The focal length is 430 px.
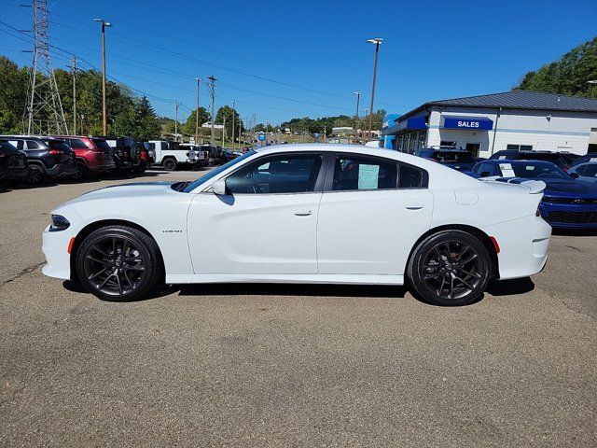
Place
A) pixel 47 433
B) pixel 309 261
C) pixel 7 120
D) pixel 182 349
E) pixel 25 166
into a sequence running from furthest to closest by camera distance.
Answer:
pixel 7 120 → pixel 25 166 → pixel 309 261 → pixel 182 349 → pixel 47 433

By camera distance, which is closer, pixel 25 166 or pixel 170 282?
pixel 170 282

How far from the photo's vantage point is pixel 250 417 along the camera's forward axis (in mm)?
2494

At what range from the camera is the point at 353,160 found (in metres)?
4.24

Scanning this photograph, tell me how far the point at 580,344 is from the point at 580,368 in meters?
0.46

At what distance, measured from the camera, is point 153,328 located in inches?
143

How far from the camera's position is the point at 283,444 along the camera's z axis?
2271 millimetres

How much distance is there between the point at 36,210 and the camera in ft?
31.2

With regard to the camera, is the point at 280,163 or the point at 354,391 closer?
the point at 354,391

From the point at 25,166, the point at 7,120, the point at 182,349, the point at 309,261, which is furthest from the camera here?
the point at 7,120

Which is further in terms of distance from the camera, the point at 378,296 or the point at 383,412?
the point at 378,296

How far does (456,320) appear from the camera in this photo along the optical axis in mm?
3939

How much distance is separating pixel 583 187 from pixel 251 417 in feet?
26.8

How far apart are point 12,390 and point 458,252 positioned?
3.78 m

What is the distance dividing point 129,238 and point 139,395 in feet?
5.78

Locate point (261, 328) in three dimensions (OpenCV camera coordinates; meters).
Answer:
(-0.32, 0.89, 3.68)

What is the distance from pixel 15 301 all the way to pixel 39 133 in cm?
6240

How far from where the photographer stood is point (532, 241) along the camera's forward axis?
13.9 feet

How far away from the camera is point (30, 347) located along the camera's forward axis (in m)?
3.25

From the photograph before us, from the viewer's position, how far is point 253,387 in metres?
2.79

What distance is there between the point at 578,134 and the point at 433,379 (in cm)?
3619

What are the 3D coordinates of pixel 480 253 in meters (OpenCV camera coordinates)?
(1.78, 0.29, 4.20)

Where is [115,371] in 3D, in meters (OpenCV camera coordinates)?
(-1.26, 1.01, 2.96)
